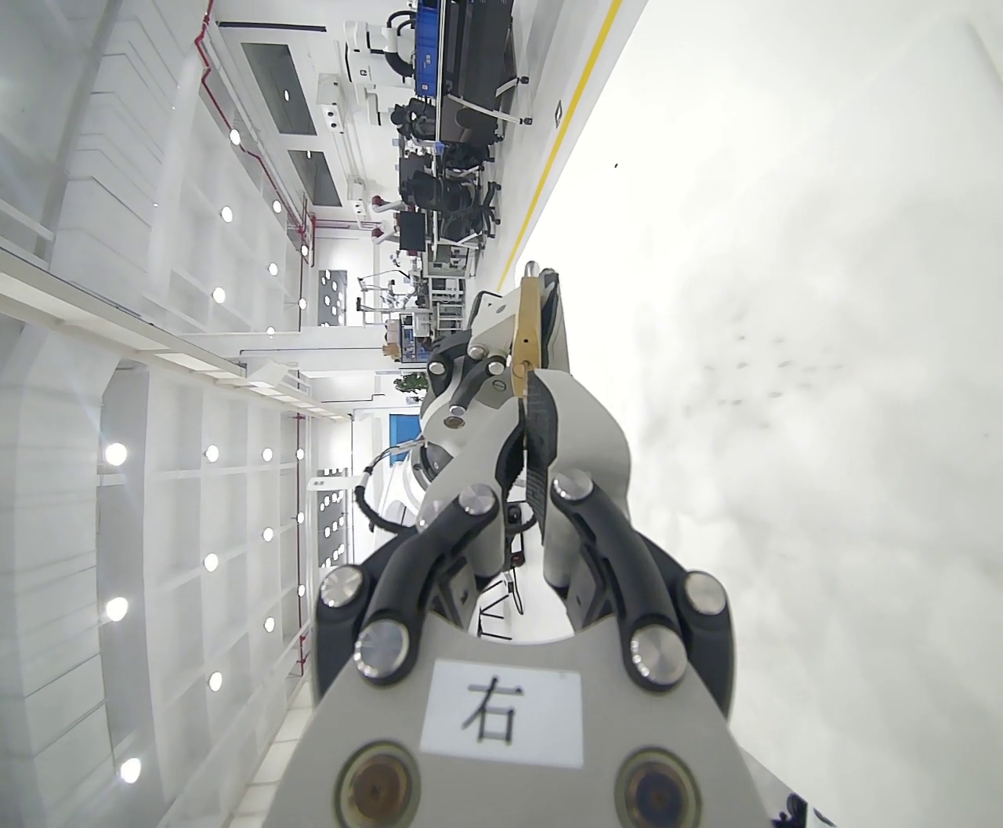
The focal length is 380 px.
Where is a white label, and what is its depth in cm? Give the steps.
Location: (486, 711)
Edges: (427, 706), (581, 721)
Size in the image = √((581 - 427)² + (721 - 706)²) = 155 px
Actual size ≈ 2.8 cm
Distance = focal length × actual size / size in the image = 380 × 2.8 / 155 = 6.9 cm
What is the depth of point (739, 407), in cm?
25.0
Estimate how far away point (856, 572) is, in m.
0.187
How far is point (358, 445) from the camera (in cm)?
678.4
